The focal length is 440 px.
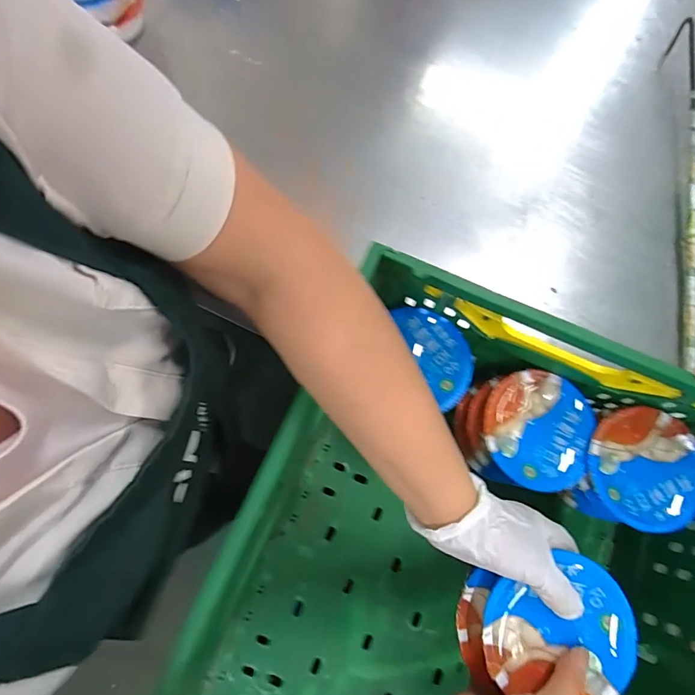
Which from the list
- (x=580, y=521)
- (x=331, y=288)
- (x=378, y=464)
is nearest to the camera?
(x=331, y=288)

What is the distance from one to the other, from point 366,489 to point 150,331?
14.42 inches

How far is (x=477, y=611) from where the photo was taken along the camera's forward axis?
35.3 centimetres

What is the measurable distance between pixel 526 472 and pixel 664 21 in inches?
31.59

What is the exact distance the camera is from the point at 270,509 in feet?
1.47

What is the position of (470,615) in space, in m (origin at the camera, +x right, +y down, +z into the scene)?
(0.101, 0.218, 0.347)

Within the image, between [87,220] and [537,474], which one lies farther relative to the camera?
[537,474]

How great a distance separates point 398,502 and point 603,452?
0.23 metres

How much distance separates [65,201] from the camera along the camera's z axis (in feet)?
0.62

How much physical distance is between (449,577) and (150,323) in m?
0.44

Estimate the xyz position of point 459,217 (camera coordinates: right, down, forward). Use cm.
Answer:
(19.4, -22.3, 74.2)

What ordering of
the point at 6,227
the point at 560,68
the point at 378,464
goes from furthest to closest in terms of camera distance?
the point at 560,68
the point at 378,464
the point at 6,227

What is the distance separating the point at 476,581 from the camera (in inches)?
13.93

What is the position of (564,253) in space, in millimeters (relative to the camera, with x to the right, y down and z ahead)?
(312, -134, 609)

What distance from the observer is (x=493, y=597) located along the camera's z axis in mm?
327

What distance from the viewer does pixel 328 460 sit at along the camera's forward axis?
531 millimetres

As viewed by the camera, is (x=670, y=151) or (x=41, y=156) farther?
(x=670, y=151)

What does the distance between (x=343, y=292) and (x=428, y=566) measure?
384 mm

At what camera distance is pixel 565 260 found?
602mm

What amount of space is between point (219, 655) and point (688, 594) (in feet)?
1.54

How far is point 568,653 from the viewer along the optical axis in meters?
0.32

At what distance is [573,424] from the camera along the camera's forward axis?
432 millimetres

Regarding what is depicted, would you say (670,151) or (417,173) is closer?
(670,151)
